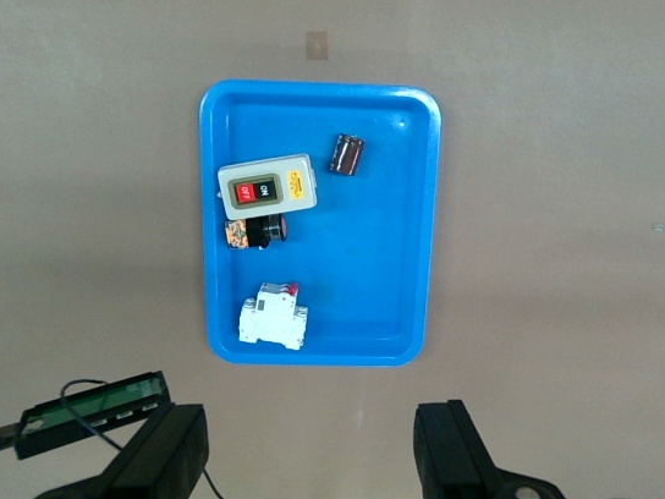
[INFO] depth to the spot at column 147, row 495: 115 mm
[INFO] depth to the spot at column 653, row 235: 580 mm
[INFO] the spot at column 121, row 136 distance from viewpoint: 546 mm
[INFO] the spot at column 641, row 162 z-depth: 557 mm
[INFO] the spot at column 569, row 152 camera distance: 554 mm
